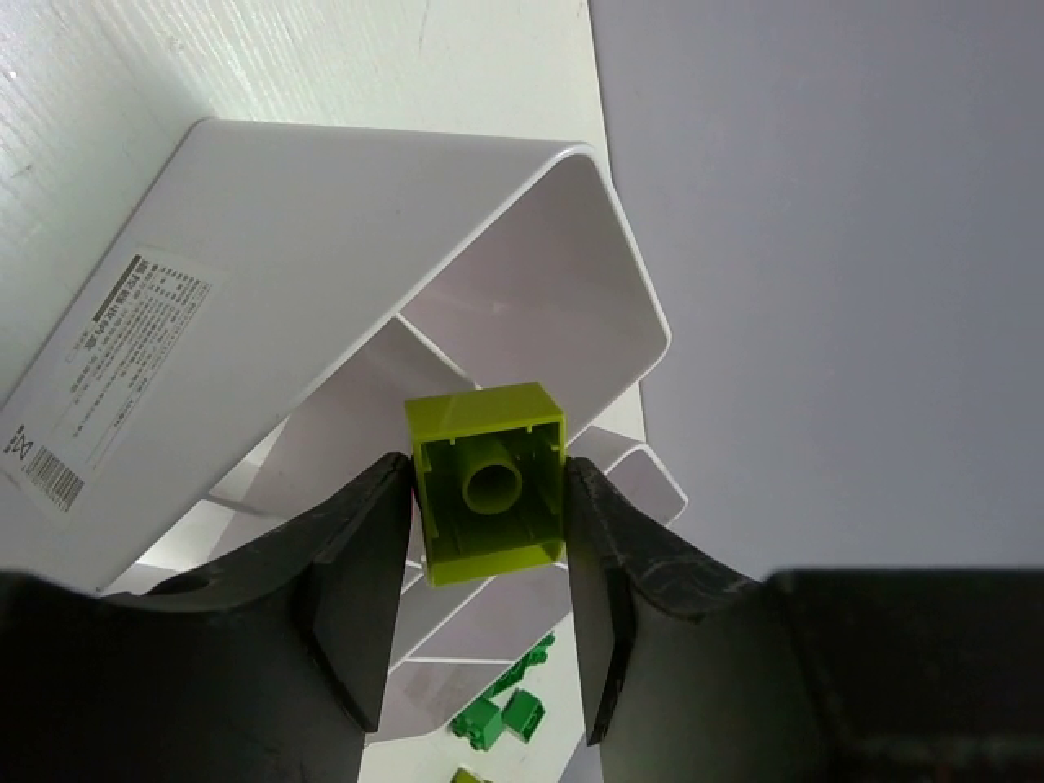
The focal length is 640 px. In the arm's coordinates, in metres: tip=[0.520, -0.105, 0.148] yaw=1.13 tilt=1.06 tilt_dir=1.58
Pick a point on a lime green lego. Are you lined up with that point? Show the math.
Lime green lego: at (486, 444)
Where the gripper would land if lowered vertically: (486, 469)
Gap right in the image ≈ -0.003 m
Gap up in the image ≈ 0.009 m
Image right, in the arm's axes = (cos(yaw), sin(yaw)) = (cos(1.13), sin(1.13)) = (0.427, 0.904)
Image up, in the arm's axes = (-sin(yaw), cos(yaw)) = (-0.904, 0.427)
Move = gap right × image right + gap up × image up = -0.003 × (0.427, 0.904) + 0.009 × (-0.904, 0.427) = (-0.009, 0.001) m
New position = tip + move = (0.520, -0.105) + (-0.009, 0.001) = (0.511, -0.104) m
Distance to move = √((-0.009)² + 0.001²) = 0.009 m
Lined up (within 0.02 m)? 0.009 < 0.02, so yes
